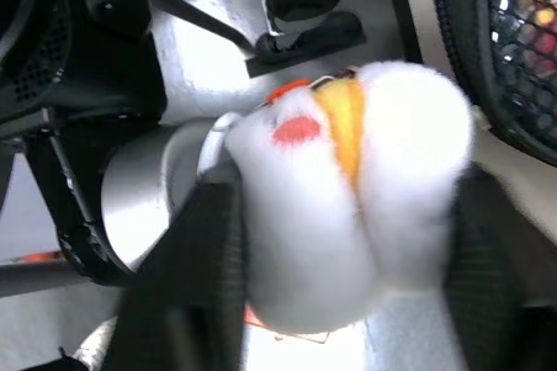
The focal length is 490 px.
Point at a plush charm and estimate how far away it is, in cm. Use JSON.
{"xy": [351, 163], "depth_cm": 8.0}
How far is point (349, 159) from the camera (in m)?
0.080
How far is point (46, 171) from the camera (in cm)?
25.4
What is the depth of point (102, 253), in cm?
24.6
